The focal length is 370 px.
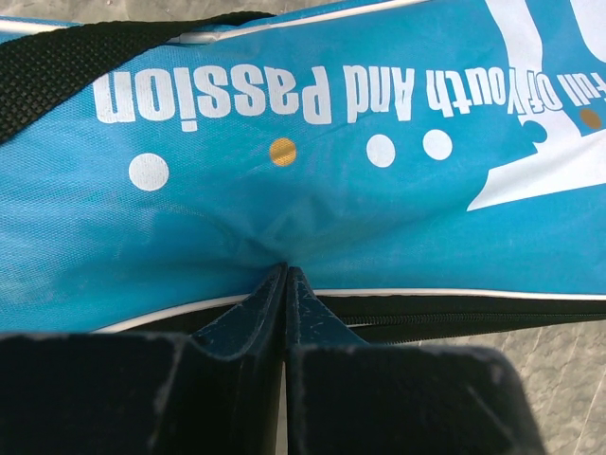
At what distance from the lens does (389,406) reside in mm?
30

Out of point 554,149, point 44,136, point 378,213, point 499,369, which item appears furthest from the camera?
point 554,149

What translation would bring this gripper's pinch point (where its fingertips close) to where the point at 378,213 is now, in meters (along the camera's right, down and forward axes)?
(0.035, -0.024, -0.010)

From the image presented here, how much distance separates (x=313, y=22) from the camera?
0.436 feet

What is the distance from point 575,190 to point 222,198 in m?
0.160

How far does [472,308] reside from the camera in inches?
6.83

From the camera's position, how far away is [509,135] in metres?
0.155

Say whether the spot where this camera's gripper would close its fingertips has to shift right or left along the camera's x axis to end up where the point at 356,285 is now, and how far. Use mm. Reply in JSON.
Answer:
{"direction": "right", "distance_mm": 29}

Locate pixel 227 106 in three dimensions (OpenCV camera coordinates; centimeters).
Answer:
(-2.4, -4.0, 12.0)

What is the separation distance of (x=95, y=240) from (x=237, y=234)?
0.044 meters

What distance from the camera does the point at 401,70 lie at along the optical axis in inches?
5.47

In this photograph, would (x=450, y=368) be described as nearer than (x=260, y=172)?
Yes

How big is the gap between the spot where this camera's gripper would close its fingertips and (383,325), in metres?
0.052

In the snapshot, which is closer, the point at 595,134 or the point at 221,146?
the point at 221,146

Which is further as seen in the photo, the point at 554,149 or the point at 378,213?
the point at 554,149

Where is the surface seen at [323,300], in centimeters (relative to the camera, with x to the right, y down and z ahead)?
(0.9, 2.9, 15.1)

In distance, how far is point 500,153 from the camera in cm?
15.2

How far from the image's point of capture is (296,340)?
7.7 cm

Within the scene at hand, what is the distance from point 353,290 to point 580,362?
0.188 m

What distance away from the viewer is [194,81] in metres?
0.118

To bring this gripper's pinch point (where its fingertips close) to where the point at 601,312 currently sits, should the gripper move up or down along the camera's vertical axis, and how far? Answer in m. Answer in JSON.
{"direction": "down", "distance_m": 0.024}

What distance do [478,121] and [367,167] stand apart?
0.180ft

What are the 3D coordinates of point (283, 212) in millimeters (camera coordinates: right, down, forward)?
(-6, -6, 130)

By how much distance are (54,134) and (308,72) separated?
8.3cm

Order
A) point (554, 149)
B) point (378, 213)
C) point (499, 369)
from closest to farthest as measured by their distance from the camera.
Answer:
1. point (499, 369)
2. point (378, 213)
3. point (554, 149)

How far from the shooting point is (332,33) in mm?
133

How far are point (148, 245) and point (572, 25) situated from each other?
8.57 inches
